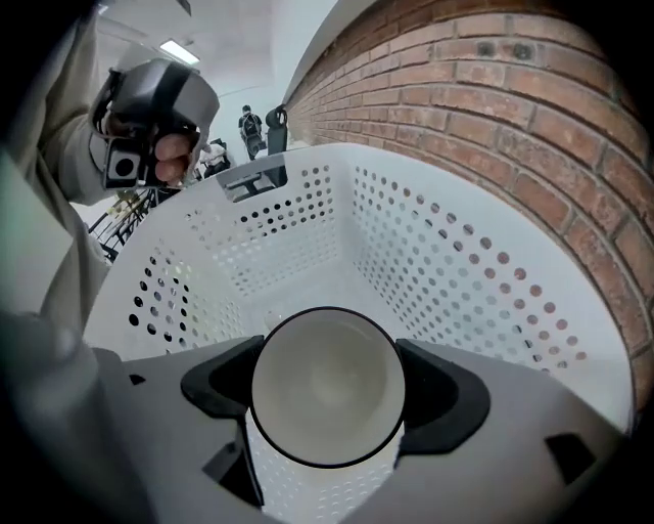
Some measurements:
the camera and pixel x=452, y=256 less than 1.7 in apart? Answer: no
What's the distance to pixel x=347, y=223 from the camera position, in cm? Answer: 23.8 cm.
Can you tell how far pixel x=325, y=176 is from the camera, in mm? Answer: Its depth is about 185 mm.
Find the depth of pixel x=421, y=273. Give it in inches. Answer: Depth: 5.5 in.
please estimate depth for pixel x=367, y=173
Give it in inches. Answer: Looks like 6.2 in.
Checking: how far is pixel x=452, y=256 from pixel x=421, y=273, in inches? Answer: Roughly 1.6 in in a straight line.
